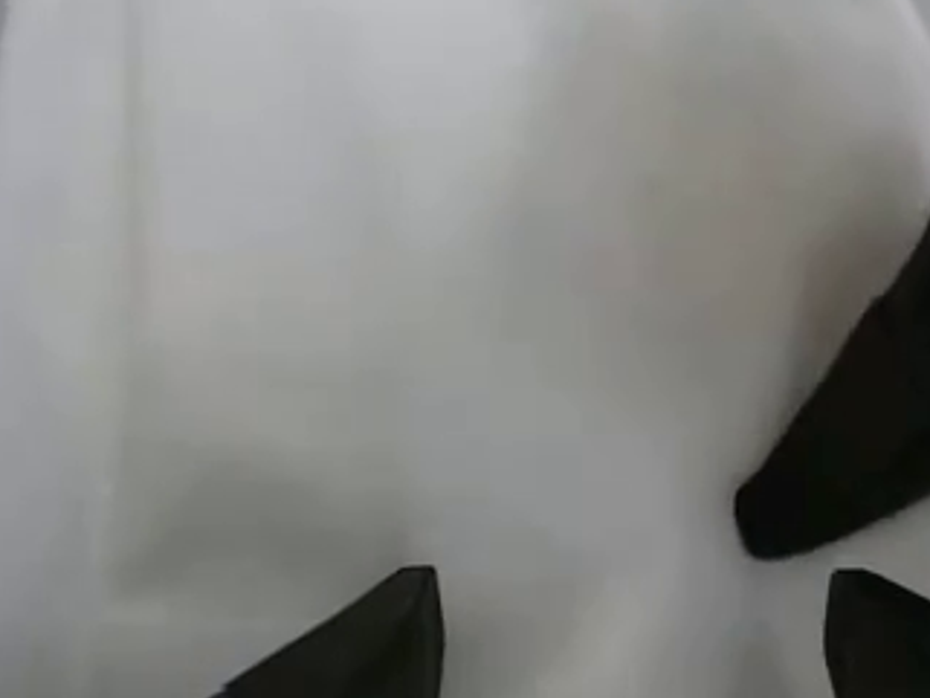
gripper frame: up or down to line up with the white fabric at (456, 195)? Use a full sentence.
In the tool frame, pointing straight at the white fabric at (456, 195) requires the gripper to move up.
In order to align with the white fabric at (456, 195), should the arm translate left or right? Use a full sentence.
Relative to the end effector, the white fabric at (456, 195) falls on the left.
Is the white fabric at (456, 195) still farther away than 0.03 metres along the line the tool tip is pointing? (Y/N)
Y
